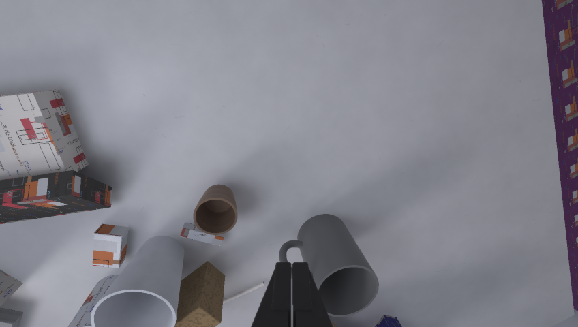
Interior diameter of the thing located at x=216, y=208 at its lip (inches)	1.8 in
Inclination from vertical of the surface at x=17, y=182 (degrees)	50 degrees
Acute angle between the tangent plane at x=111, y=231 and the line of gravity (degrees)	2 degrees
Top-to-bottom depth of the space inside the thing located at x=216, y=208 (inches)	1.7 in
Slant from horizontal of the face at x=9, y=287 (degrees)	90 degrees
